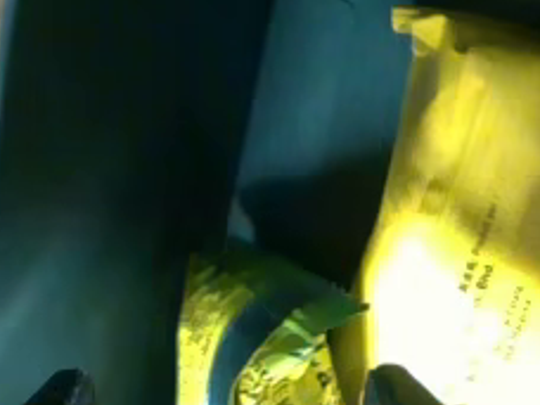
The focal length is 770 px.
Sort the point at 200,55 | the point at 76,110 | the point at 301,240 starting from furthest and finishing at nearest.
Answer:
the point at 301,240 → the point at 200,55 → the point at 76,110

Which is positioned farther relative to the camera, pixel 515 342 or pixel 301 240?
pixel 301 240

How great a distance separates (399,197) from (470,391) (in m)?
0.032

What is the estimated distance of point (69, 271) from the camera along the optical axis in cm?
12.4

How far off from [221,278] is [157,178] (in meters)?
0.021

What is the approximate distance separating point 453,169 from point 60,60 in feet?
0.205

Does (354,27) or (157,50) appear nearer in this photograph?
(157,50)

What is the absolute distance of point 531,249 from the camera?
11.7 centimetres

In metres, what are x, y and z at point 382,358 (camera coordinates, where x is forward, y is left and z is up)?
(0.132, -0.018, -0.026)

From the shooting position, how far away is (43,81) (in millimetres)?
106

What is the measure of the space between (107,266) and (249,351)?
0.030 meters

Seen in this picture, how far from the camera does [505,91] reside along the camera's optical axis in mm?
117

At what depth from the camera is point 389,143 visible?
15.7cm

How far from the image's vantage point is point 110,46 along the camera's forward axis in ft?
0.383

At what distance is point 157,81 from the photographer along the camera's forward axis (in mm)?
132

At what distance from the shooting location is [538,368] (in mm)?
119

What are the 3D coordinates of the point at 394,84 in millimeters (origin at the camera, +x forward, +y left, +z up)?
(156, -25, 24)

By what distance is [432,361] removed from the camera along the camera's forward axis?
5.01 inches

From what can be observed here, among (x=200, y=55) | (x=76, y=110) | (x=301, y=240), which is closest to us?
(x=76, y=110)

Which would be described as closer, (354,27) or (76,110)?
(76,110)

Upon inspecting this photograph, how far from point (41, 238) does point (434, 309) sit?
0.063m

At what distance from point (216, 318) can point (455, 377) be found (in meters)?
0.040

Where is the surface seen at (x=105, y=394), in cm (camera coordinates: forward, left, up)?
(14.2, 3.0, -3.5)
